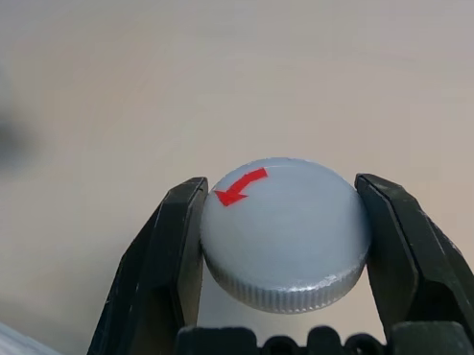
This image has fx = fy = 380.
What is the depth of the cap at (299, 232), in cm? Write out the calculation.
Physical size ≈ 4.9 cm
Opposite edges: (201, 246), (367, 224)
Apparent size = √((367 − 201)² + (246 − 224)²) = 167 px
Distance from the camera = focal length × physical size ÷ apparent size = 380 × 4.9 ÷ 167 = 11.1 cm
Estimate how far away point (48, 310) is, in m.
0.215
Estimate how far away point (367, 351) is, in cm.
6.4
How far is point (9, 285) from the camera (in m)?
0.232
